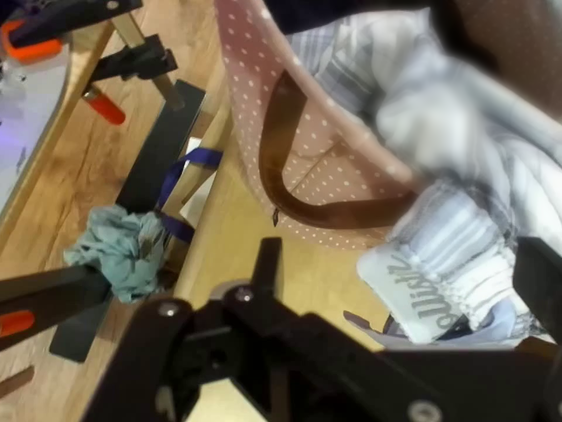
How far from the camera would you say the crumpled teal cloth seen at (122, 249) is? Around 90.4 cm
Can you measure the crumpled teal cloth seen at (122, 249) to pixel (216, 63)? Around 47.9 cm
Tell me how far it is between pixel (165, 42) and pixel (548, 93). Around 86.7 cm
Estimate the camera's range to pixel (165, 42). Around 105.2 cm
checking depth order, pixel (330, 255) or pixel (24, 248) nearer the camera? Pixel (330, 255)
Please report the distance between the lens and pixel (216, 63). Around 104.0 cm
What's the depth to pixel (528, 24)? Around 45.7 cm
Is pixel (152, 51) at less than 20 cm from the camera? No
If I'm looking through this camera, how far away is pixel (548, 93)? Around 46.1 cm
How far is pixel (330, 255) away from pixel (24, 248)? Around 79.4 cm
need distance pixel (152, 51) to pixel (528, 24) Around 40.3 cm
